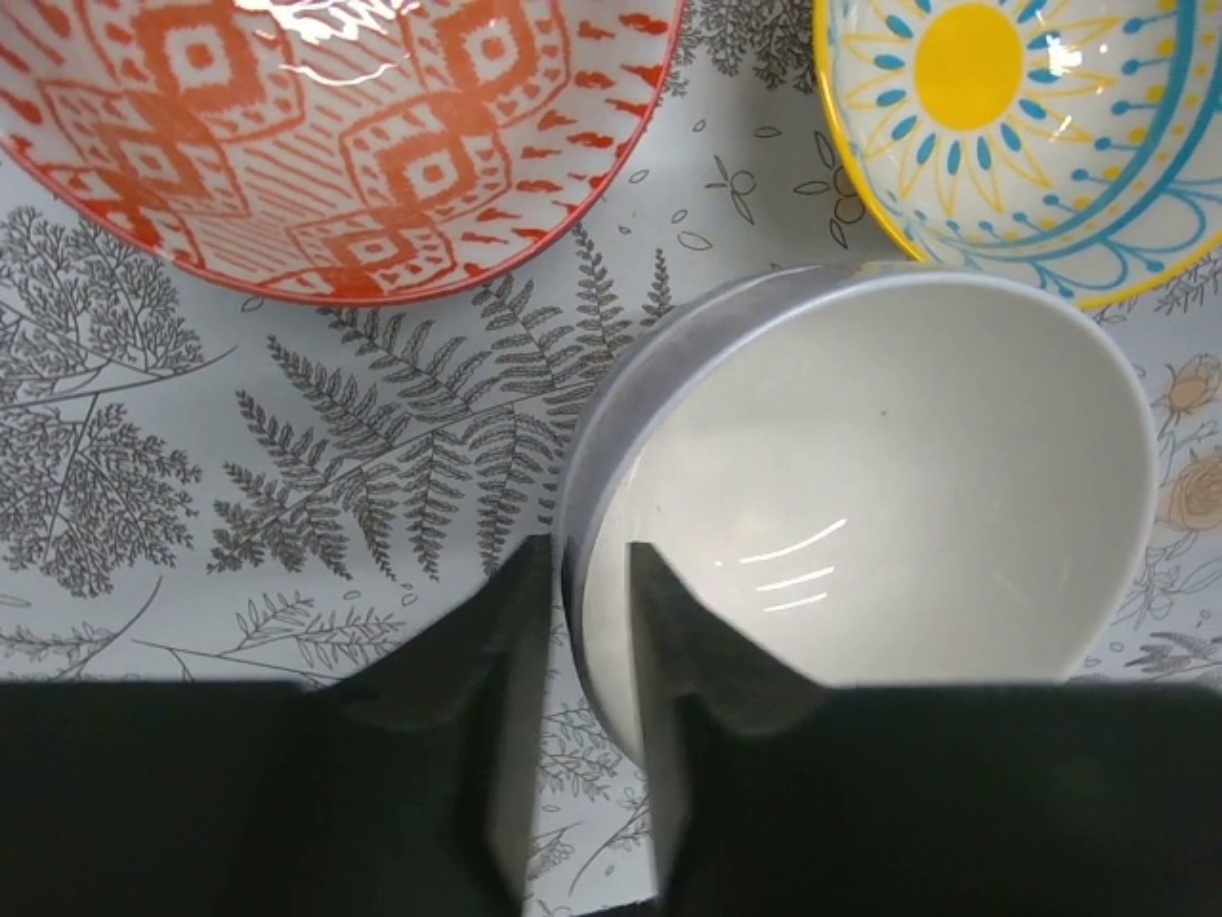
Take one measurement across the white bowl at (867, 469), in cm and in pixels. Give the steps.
Real size ≈ 11.0 cm
Edges: (567, 539), (1151, 435)
Size in pixels = sqrt((1151 - 567)^2 + (539 - 435)^2) = 593 px
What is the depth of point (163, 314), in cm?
19.9
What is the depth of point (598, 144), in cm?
13.6
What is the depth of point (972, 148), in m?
0.20
